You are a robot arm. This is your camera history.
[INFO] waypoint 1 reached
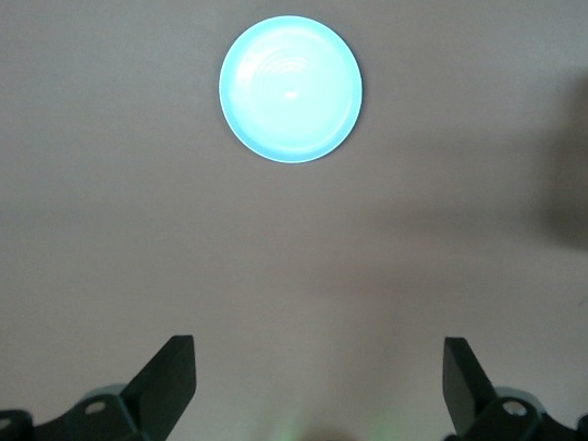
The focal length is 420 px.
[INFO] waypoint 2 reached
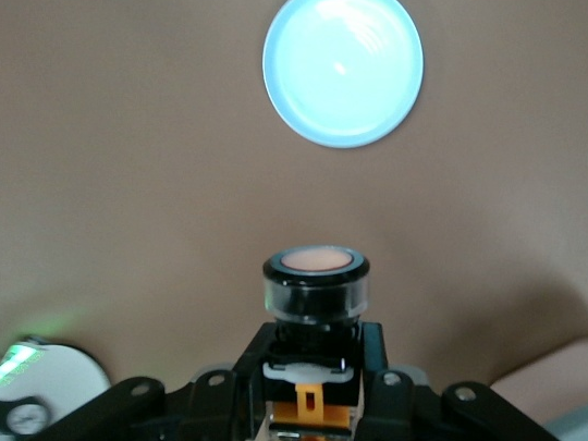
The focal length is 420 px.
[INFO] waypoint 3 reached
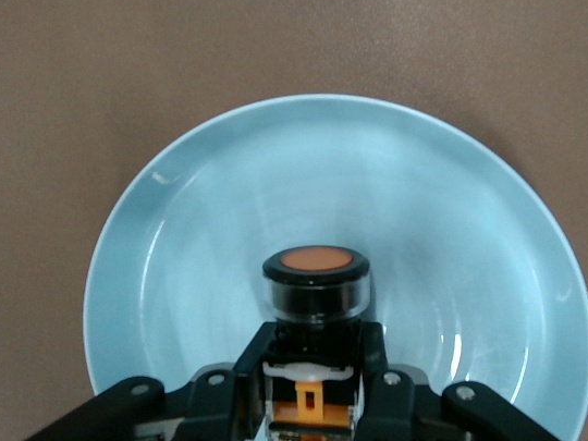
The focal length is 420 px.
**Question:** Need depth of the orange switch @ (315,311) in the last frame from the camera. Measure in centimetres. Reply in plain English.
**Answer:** Approximately 12.7 cm.

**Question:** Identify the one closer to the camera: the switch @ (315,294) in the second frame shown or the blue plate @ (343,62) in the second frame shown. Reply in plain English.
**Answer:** The switch, it seems.

